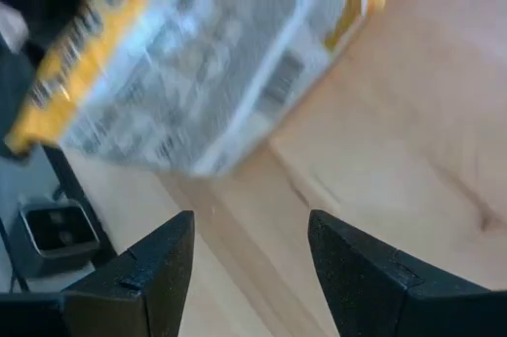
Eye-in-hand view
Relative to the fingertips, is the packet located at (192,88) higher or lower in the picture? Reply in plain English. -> In the picture, the packet located at (192,88) appears higher than the fingertips.
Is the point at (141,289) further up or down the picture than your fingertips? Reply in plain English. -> In the picture, the point at (141,289) appears further down.
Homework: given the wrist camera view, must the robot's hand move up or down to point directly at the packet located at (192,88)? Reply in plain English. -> Camera frame says up.
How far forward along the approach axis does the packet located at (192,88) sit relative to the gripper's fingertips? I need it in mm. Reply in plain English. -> Looks like 27 mm.
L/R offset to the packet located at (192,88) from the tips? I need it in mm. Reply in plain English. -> It's 23 mm to the left.
